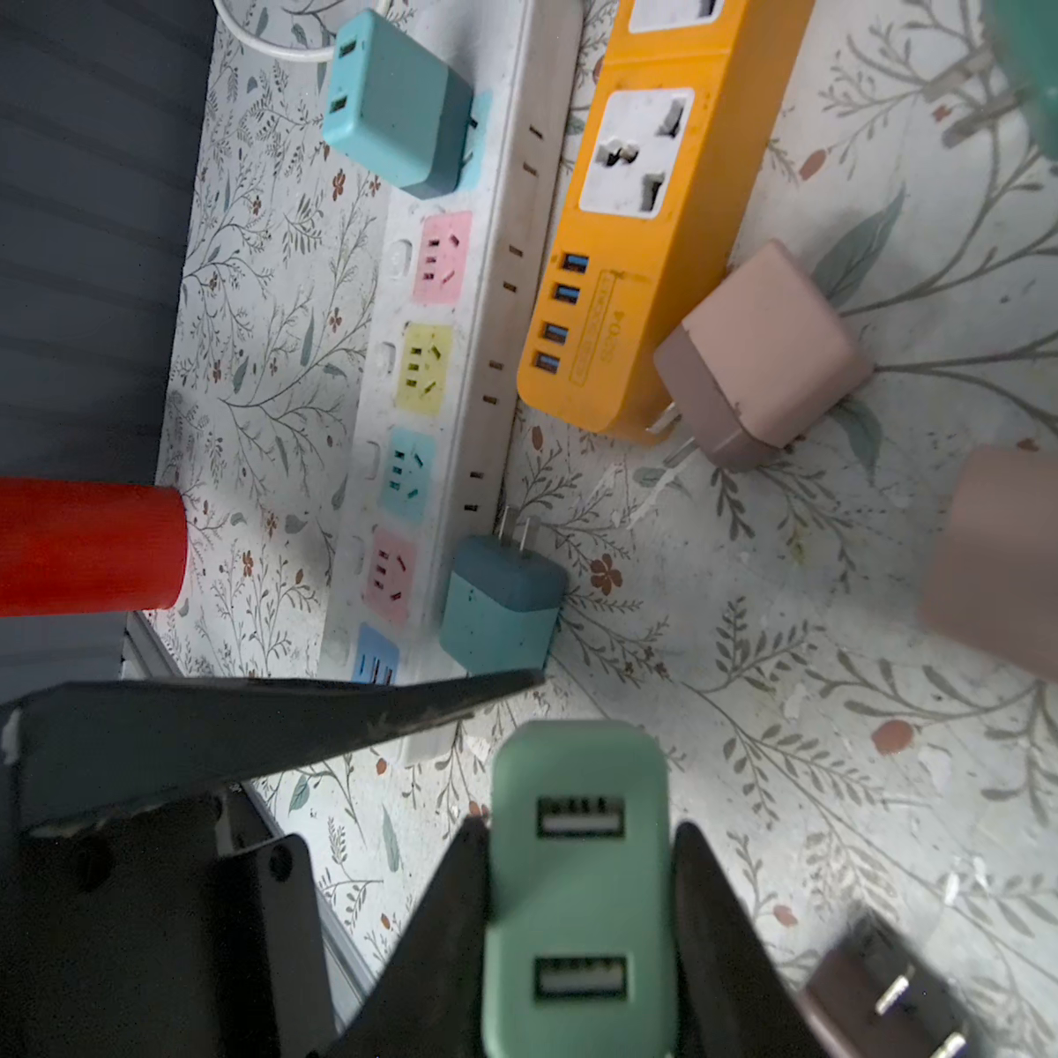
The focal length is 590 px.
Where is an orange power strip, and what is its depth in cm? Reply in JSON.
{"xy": [698, 60], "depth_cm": 16.8}
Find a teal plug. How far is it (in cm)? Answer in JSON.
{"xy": [398, 104], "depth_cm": 21.1}
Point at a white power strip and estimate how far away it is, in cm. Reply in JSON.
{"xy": [464, 251], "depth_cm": 23.4}
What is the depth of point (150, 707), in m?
0.096
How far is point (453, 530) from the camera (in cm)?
24.1
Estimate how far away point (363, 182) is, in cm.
34.6
